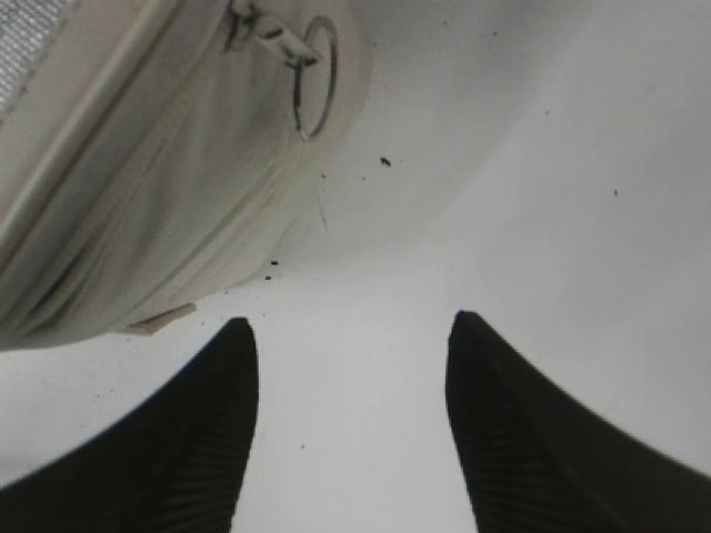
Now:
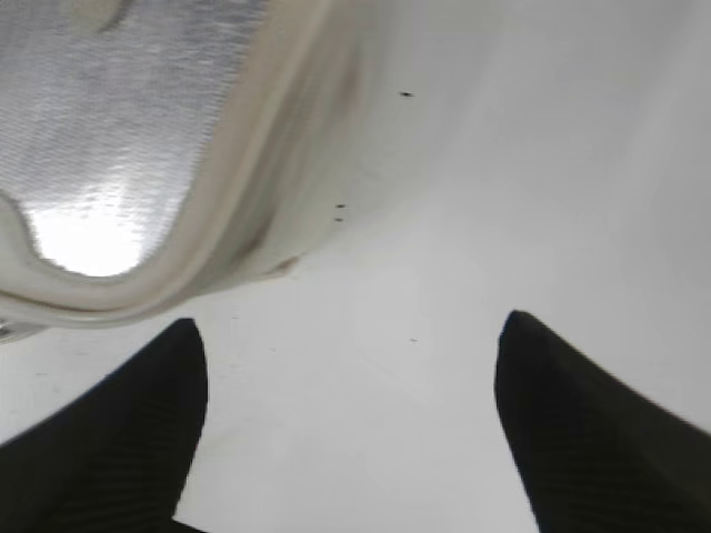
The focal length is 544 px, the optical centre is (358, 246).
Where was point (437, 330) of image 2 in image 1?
[295, 394]
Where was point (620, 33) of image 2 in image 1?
[617, 129]
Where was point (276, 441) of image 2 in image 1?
hidden
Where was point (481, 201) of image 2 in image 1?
[387, 273]
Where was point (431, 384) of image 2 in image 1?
[272, 447]
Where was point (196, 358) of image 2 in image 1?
on the gripper
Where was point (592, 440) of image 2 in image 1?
on the gripper
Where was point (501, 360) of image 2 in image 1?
on the gripper
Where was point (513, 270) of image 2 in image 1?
[397, 361]
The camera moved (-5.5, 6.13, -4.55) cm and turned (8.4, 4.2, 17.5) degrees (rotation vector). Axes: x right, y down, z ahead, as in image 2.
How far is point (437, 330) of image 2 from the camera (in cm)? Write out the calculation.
In image 1: (295, 394)
Lens distortion: small
With the camera's turn undone = (295, 394) rotated by (-8.4, -4.2, -17.5) degrees = (313, 504)
Parallax in y = 504 - 330 = 174 px
Pixels from centre = 504 - 246 = 258 px
Depth = (focal length * move down - pixels from centre * move ahead) / parallax = (544 * 6.13 - 258 * (-4.55)) / 174 = (3334.72 - (-1173.9)) / 174 = 4508.62 / 174 = 25.9 cm
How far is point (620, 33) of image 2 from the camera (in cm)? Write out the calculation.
In image 1: (617, 129)
Lens distortion: small
With the camera's turn undone = (617, 129) rotated by (-8.4, -4.2, -17.5) degrees = (531, 149)
Parallax in y = 149 - 33 = 116 px
Pixels from centre = 149 - 246 = -97 px
Depth = (focal length * move down - pixels from centre * move ahead) / parallax = (544 * 6.13 - (-97) * (-4.55)) / 116 = (3334.72 - 441.35) / 116 = 2893.37 / 116 = 24.9 cm
